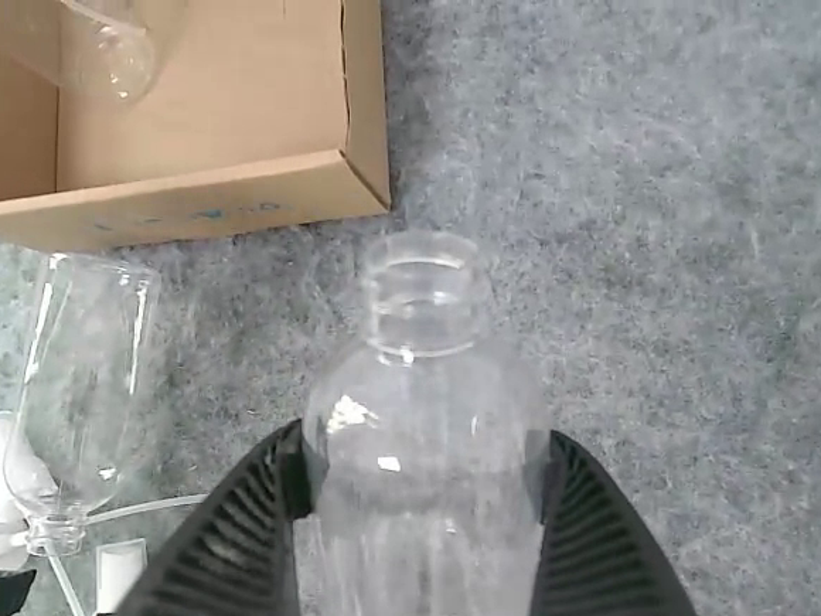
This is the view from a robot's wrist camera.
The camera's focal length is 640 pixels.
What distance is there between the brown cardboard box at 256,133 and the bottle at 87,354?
Roughly 0.120 meters in a straight line.

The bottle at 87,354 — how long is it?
Maybe 0.125 meters.

